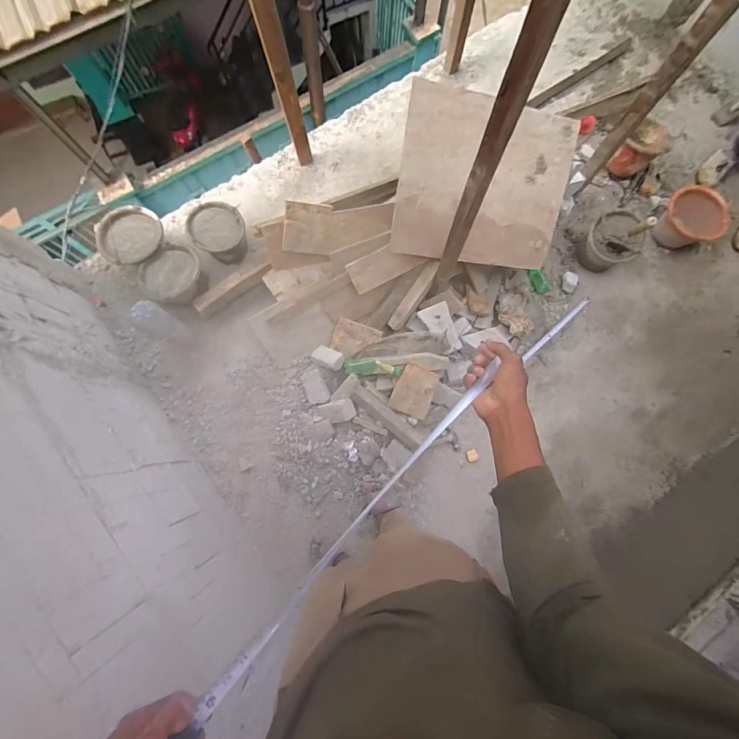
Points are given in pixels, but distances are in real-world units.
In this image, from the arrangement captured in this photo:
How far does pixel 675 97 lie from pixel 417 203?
71.65 inches

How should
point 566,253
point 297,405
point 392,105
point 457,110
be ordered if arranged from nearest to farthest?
point 457,110 → point 297,405 → point 566,253 → point 392,105

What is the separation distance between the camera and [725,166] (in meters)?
1.668

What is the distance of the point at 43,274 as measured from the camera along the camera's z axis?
1.295m

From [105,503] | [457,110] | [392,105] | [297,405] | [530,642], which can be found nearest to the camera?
[530,642]

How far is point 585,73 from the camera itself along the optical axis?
6.037 ft

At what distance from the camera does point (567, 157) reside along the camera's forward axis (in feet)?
4.142

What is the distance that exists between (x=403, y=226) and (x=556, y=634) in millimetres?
1185

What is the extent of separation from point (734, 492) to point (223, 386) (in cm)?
203.0

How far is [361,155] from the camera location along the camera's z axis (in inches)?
67.46

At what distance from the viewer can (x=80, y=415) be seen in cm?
95.7

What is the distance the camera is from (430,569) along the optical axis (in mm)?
566

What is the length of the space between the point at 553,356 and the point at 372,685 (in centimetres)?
150.3

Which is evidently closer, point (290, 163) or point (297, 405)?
point (297, 405)

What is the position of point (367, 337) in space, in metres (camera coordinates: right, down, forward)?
(-0.008, -0.128, 1.421)

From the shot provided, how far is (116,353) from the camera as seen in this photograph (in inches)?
54.27

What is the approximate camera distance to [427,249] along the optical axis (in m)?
1.290

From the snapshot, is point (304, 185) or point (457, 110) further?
point (304, 185)

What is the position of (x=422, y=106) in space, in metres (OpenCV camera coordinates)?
(0.171, -0.842, 1.125)

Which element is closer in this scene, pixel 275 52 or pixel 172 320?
pixel 275 52

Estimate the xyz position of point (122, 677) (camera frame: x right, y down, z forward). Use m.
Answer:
(-0.410, 0.512, 0.582)

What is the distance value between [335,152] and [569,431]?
5.641ft

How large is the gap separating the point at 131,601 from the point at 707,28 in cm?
207.1
